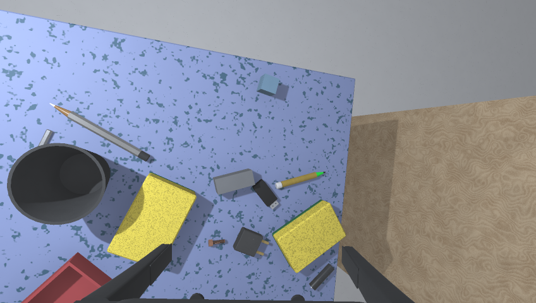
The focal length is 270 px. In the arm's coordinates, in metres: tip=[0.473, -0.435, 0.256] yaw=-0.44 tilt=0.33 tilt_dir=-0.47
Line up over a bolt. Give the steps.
Bolt: at (215, 242)
Going straight down, the gripper lands at: (207, 180)
Offset right in the picture ≈ 0.011 m
Offset up in the picture ≈ -0.093 m
Picture right, in the arm's axes = (cos(yaw), sin(yaw)) = (cos(-0.44), sin(-0.44)) = (0.905, -0.426)
Picture up, in the arm's axes = (-sin(yaw), cos(yaw)) = (0.426, 0.905)
Move = offset right × picture right + offset up × picture up = 0.011 × (0.905, -0.426) + (-0.093) × (0.426, 0.905) = (-0.030, -0.089) m
Target = tip + move = (0.473, -0.435) + (-0.030, -0.089) = (0.443, -0.524) m
Length of the move = √((-0.030)² + (-0.089)²) = 0.094 m
Lined up to begin with (within 0.02 m)? 0.094 ≥ 0.02, so no
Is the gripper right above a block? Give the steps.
Block: at (234, 181)
Going straight down, the gripper lands at: (207, 180)
Offset right in the picture ≈ 0.037 m
Offset up in the picture ≈ 0.002 m
Picture right, in the arm's axes = (cos(yaw), sin(yaw)) = (cos(-0.44), sin(-0.44)) = (0.905, -0.426)
Picture up, in the arm's axes = (-sin(yaw), cos(yaw)) = (0.426, 0.905)
Move = offset right × picture right + offset up × picture up = 0.037 × (0.905, -0.426) + 0.002 × (0.426, 0.905) = (0.034, -0.014) m
Target = tip + move = (0.473, -0.435) + (0.034, -0.014) = (0.507, -0.449) m
Length of the move = √(0.034² + (-0.014)²) = 0.037 m
Lined up (within 0.02 m)? 0.037 ≥ 0.02, so no
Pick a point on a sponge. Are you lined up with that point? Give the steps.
Sponge: at (152, 218)
Going straight down, the gripper lands at: (207, 180)
Offset right in the picture ≈ -0.074 m
Offset up in the picture ≈ -0.040 m
Picture right, in the arm's axes = (cos(yaw), sin(yaw)) = (cos(-0.44), sin(-0.44)) = (0.905, -0.426)
Picture up, in the arm's axes = (-sin(yaw), cos(yaw)) = (0.426, 0.905)
Move = offset right × picture right + offset up × picture up = -0.074 × (0.905, -0.426) + (-0.040) × (0.426, 0.905) = (-0.084, -0.005) m
Target = tip + move = (0.473, -0.435) + (-0.084, -0.005) = (0.389, -0.440) m
Length of the move = √((-0.084)² + (-0.005)²) = 0.084 m
Lined up (within 0.02 m)? 0.084 ≥ 0.02, so no
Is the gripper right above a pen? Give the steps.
Pen: at (298, 179)
Going straight down, the gripper lands at: (207, 180)
Offset right in the picture ≈ 0.146 m
Offset up in the picture ≈ -0.002 m
Picture right, in the arm's axes = (cos(yaw), sin(yaw)) = (cos(-0.44), sin(-0.44)) = (0.905, -0.426)
Picture up, in the arm's axes = (-sin(yaw), cos(yaw)) = (0.426, 0.905)
Move = offset right × picture right + offset up × picture up = 0.146 × (0.905, -0.426) + (-0.002) × (0.426, 0.905) = (0.131, -0.064) m
Target = tip + move = (0.473, -0.435) + (0.131, -0.064) = (0.604, -0.499) m
Length of the move = √(0.131² + (-0.064)²) = 0.146 m
Lined up (within 0.02 m)? 0.146 ≥ 0.02, so no
